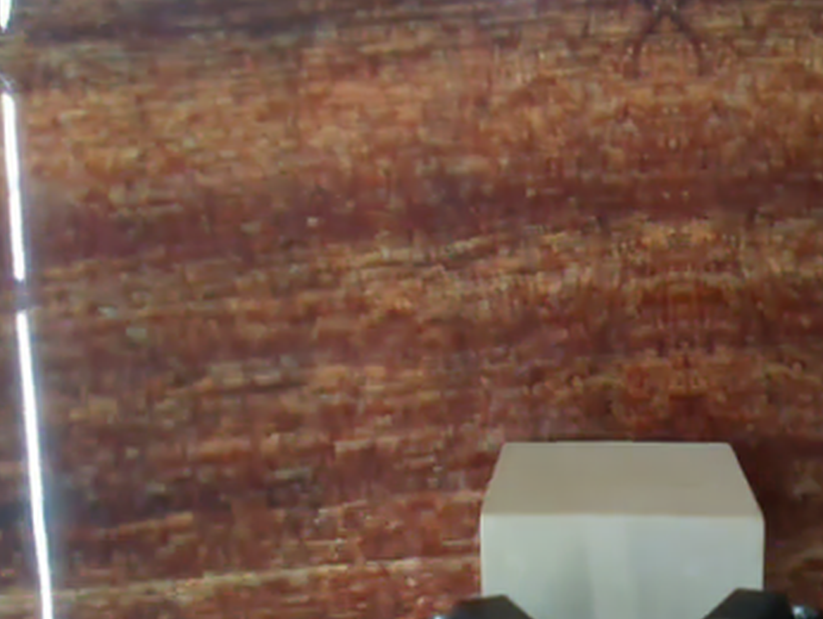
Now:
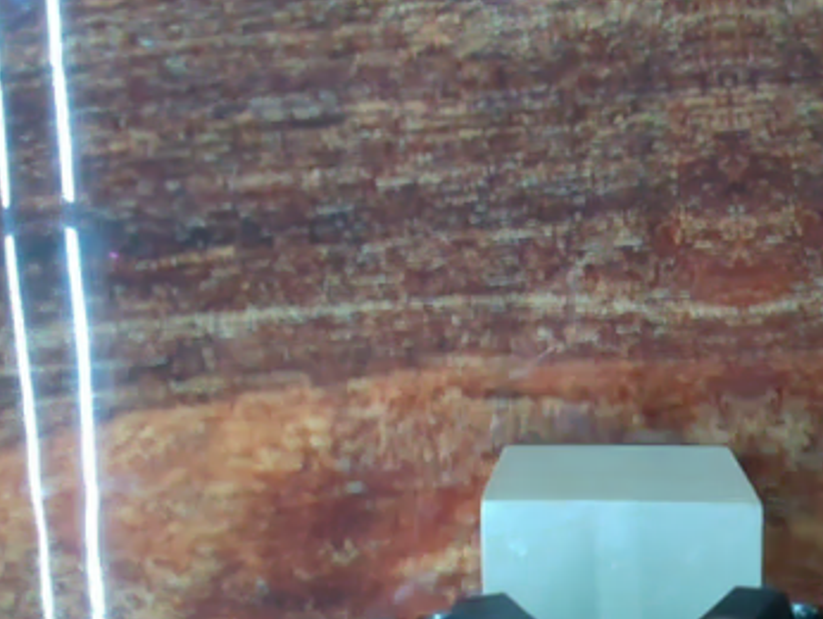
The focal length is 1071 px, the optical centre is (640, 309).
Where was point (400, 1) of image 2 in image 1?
[362, 270]
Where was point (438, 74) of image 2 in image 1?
[399, 342]
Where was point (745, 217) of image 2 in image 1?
hidden
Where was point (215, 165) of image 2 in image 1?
[174, 434]
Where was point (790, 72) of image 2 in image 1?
[747, 339]
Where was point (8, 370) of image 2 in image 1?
out of view
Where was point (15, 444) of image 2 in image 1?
out of view
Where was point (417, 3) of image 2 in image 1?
[379, 273]
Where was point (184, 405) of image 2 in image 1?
out of view
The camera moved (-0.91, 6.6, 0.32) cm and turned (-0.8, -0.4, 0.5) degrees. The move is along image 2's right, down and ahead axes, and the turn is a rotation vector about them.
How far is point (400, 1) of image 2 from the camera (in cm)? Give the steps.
In image 1: (362, 270)
Lens distortion: small
With the camera's turn undone = (362, 270) rotated by (0.8, 0.4, -0.5) degrees = (369, 257)
Parallax in y = 257 - 1 = 256 px
Pixels from centre = 257 - 309 = -52 px
Depth = (focal length × move down - pixels from centre × move ahead) / parallax = (1071 × 6.6 - (-52) × 0.32) / 256 = (7068.6 - (-16.64)) / 256 = 7085.24 / 256 = 27.7 cm
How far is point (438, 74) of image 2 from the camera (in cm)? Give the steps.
In image 1: (399, 342)
Lens distortion: small
With the camera's turn undone = (399, 342) rotated by (0.8, 0.4, -0.5) degrees = (407, 329)
Parallax in y = 329 - 74 = 255 px
Pixels from centre = 329 - 309 = 20 px
Depth = (focal length × move down - pixels from centre × move ahead) / parallax = (1071 × 6.6 - 20 × 0.32) / 255 = (7068.6 - 6.4) / 255 = 7062.2 / 255 = 27.7 cm
